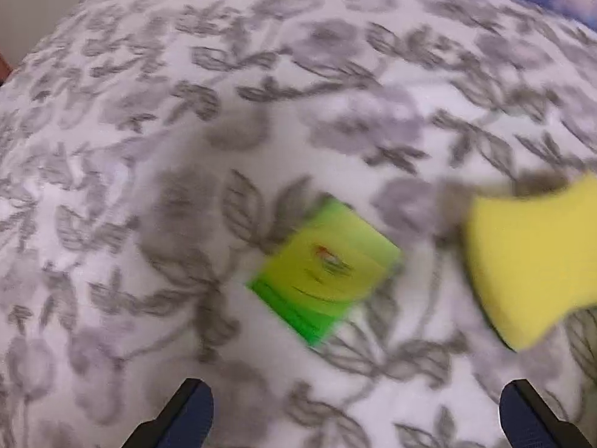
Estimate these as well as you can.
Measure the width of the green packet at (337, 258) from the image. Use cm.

6.1

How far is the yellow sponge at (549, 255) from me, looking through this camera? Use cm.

16.2

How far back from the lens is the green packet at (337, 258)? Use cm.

17.6

